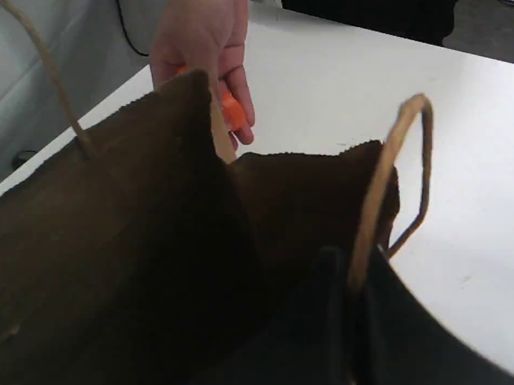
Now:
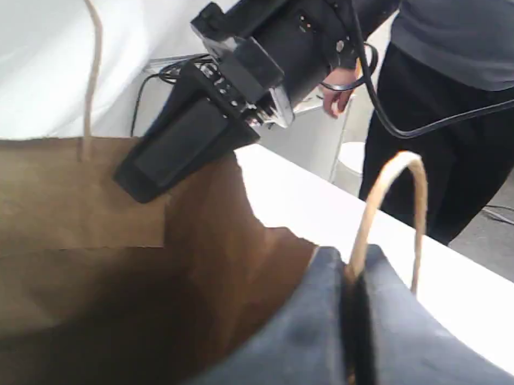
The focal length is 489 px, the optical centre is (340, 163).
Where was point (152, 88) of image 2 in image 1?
out of view
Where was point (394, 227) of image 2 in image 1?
[403, 45]
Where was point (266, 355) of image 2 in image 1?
on the gripper
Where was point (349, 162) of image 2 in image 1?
out of view
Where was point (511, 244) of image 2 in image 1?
out of view
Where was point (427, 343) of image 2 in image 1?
on the gripper
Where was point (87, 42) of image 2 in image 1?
out of view
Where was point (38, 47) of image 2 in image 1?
out of view
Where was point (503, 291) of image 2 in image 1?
out of view
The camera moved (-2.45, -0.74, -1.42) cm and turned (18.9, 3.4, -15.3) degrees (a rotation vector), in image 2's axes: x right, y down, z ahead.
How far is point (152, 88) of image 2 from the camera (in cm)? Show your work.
In image 1: out of view, so can't triangulate
Depth ~ 153.1 cm
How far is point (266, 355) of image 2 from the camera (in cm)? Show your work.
In image 1: it moves with the camera, so can't triangulate
Depth ~ 6.9 cm
